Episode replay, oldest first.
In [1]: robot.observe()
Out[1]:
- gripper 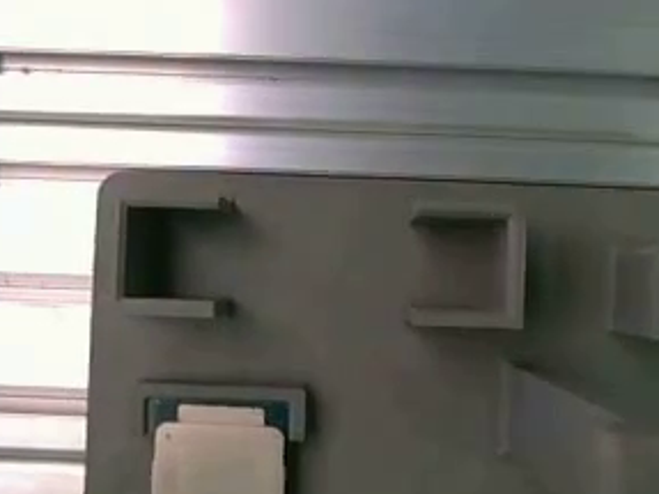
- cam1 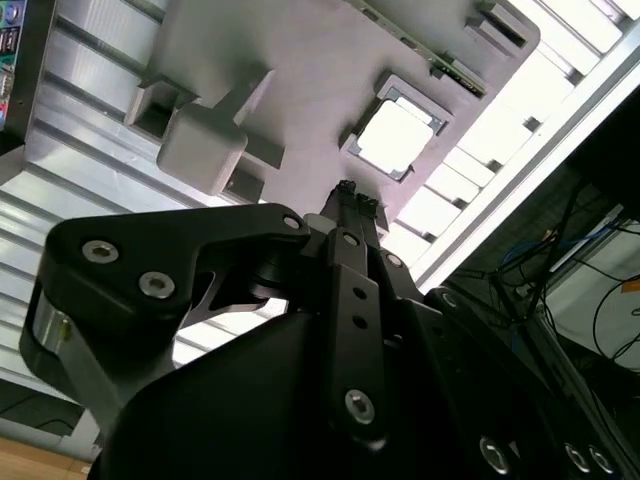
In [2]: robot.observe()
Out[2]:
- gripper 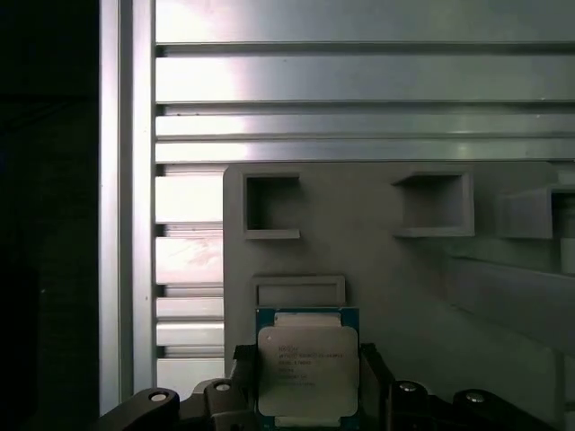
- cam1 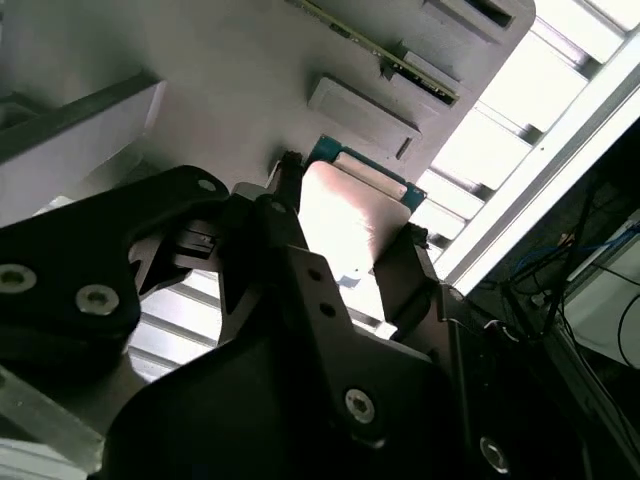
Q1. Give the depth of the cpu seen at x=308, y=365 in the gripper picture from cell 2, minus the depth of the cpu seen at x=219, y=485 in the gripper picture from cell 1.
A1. -15.0 cm

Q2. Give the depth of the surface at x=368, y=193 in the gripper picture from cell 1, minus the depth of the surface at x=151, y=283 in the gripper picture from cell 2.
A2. 8.2 cm

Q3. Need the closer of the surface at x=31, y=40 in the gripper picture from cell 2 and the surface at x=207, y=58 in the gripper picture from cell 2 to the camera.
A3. The surface at x=207, y=58 in the gripper picture from cell 2

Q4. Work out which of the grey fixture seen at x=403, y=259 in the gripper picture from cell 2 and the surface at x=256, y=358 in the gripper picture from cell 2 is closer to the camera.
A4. The surface at x=256, y=358 in the gripper picture from cell 2

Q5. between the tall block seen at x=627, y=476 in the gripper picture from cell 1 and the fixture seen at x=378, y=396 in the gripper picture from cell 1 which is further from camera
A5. The fixture

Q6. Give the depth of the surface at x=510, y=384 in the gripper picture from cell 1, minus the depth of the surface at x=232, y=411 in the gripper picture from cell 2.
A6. 21.3 cm

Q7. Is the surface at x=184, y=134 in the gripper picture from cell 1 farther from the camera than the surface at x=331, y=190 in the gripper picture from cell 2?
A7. Yes

